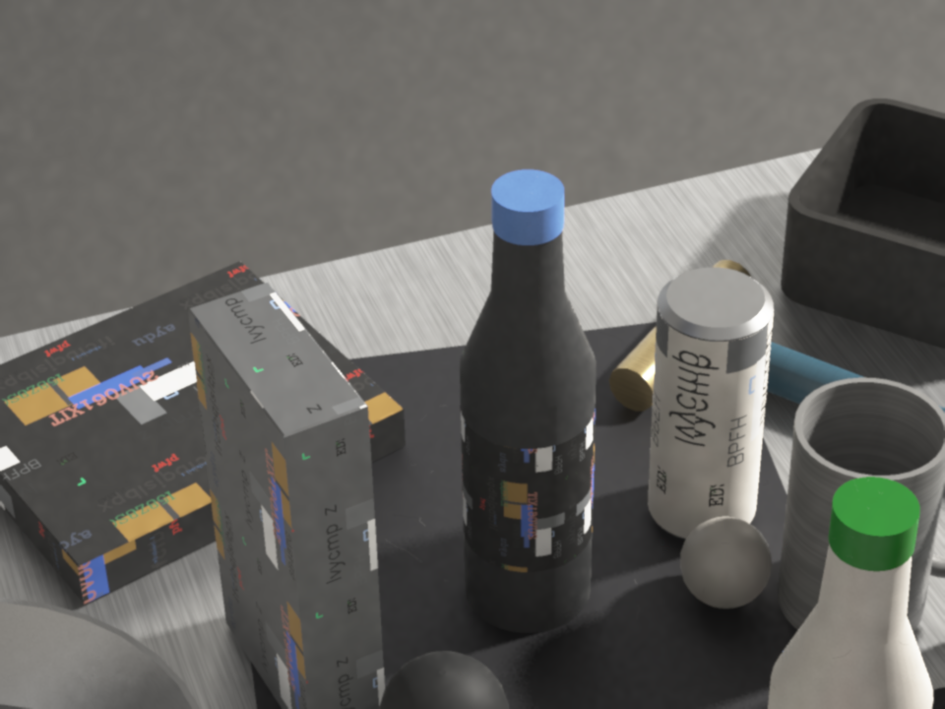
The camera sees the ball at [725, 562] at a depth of 102.7 centimetres.
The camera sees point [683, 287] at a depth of 102.8 centimetres.
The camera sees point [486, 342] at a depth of 95.6 centimetres.
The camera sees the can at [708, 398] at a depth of 102.6 centimetres.
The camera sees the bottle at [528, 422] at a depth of 96.2 centimetres.
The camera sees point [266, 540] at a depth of 94.1 centimetres.
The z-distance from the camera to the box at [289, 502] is 89.1 centimetres.
